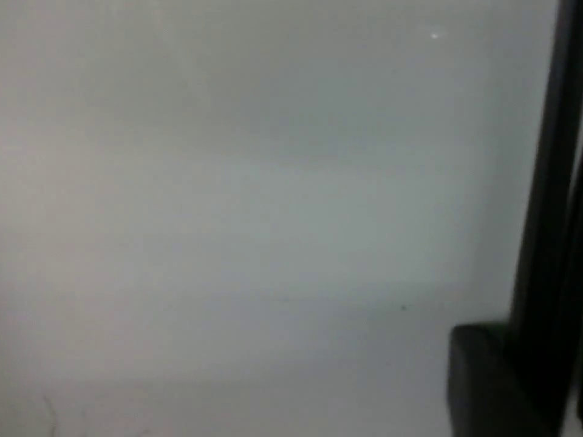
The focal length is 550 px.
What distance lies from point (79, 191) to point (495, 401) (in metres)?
0.075

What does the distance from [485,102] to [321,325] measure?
5.2cm

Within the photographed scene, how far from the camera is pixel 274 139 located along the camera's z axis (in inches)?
3.54

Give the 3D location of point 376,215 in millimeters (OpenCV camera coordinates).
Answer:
(15, -1, 95)

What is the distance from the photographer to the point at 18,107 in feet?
0.297

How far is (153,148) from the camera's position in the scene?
9.2 centimetres

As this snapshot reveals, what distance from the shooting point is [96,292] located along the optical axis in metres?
0.107

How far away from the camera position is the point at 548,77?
0.265ft

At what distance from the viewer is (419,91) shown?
0.084 m

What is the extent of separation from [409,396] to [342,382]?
1.5 cm

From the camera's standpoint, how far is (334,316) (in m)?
0.106

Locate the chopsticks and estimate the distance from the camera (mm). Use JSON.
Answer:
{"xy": [553, 182], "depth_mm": 87}

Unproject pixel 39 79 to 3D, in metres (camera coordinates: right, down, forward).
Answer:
(-0.038, -0.021, 0.088)

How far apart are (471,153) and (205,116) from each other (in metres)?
0.043

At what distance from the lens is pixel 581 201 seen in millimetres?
88

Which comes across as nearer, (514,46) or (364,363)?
(514,46)

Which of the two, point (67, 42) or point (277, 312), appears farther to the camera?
point (277, 312)
